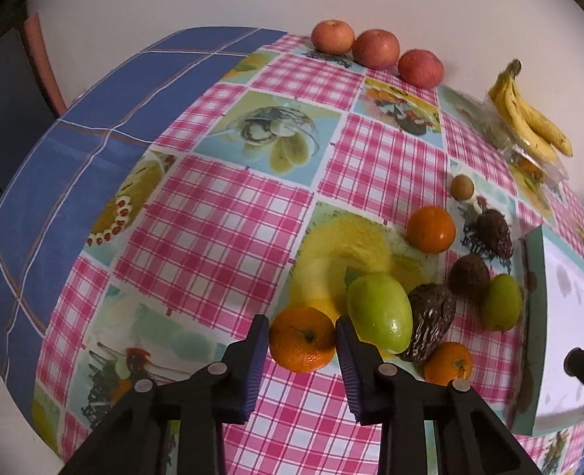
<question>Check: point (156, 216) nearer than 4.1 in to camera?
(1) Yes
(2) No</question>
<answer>(2) No</answer>
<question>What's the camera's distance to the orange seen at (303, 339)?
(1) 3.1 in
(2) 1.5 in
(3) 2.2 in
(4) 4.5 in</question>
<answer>(4) 4.5 in</answer>
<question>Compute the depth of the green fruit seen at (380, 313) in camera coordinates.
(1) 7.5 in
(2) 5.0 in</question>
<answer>(2) 5.0 in</answer>
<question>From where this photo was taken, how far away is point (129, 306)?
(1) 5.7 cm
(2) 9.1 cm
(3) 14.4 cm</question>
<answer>(3) 14.4 cm</answer>
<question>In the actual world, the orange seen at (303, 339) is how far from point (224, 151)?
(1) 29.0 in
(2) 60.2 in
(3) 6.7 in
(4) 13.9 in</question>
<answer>(3) 6.7 in</answer>
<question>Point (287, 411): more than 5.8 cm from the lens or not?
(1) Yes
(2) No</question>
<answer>(1) Yes</answer>
